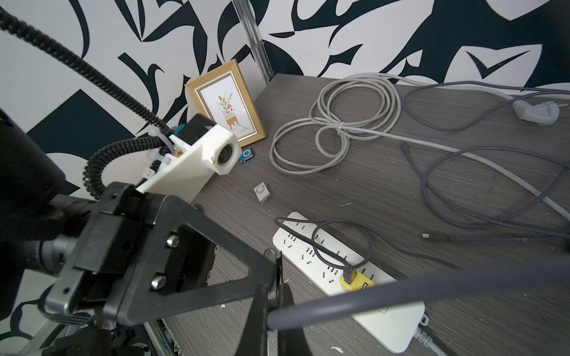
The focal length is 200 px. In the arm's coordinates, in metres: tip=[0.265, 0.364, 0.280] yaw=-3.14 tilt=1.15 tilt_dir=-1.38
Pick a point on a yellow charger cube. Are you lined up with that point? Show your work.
Yellow charger cube: at (359, 277)
Going straight down, the gripper lands at: (275, 293)
Error right in the picture ≈ 0.037 m
Error up in the picture ≈ 0.044 m
Picture right, in the arm's axes = (cos(yaw), sin(yaw)) = (cos(-3.14), sin(-3.14)) = (-1.000, -0.002)
Picture up, in the arm's axes = (-sin(yaw), cos(yaw)) = (0.002, -1.000)
Move = error right * picture right + error up * picture up = 0.037 * (-1.000, -0.002) + 0.044 * (0.002, -1.000) = (-0.037, -0.044) m
New position = tip + move = (0.265, 0.364) + (-0.037, -0.044) = (0.228, 0.320) m
Length of the move = sqrt((-0.037)^2 + (-0.044)^2) = 0.057 m
Lined up (within 0.02 m)? 0.057 >= 0.02, so no
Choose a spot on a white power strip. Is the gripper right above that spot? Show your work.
White power strip: at (390, 324)
Going straight down, the gripper lands at: (275, 293)
Error right in the picture ≈ 0.062 m
Error up in the picture ≈ 0.000 m
Picture right, in the arm's axes = (cos(yaw), sin(yaw)) = (cos(-3.14), sin(-3.14)) = (-1.000, -0.002)
Picture up, in the arm's axes = (-sin(yaw), cos(yaw)) = (0.002, -1.000)
Move = error right * picture right + error up * picture up = 0.062 * (-1.000, -0.002) + 0.000 * (0.002, -1.000) = (-0.062, 0.000) m
New position = tip + move = (0.265, 0.364) + (-0.062, 0.000) = (0.203, 0.364) m
Length of the move = sqrt((-0.062)^2 + 0.000^2) = 0.062 m
Lined up (within 0.02 m)? 0.062 >= 0.02, so no
